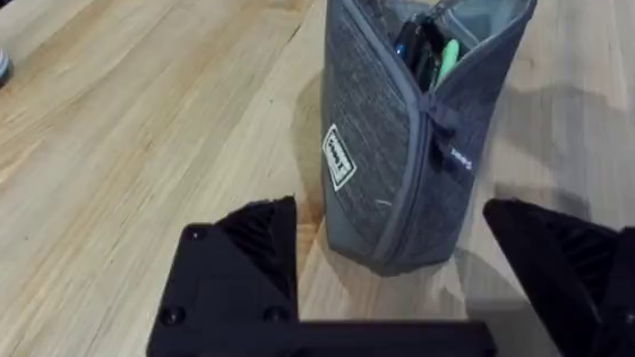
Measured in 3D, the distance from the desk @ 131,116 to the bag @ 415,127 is 24 centimeters.
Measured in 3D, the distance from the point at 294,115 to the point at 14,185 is 21 centimeters.
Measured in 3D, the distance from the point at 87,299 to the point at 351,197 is 17 centimeters.
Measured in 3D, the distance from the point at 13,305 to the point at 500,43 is 33 centimeters.
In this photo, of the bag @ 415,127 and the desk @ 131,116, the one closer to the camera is the bag.
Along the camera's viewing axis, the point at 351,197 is 23 centimeters out.
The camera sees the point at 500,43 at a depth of 24 centimeters.
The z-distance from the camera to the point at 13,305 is 24 centimeters.
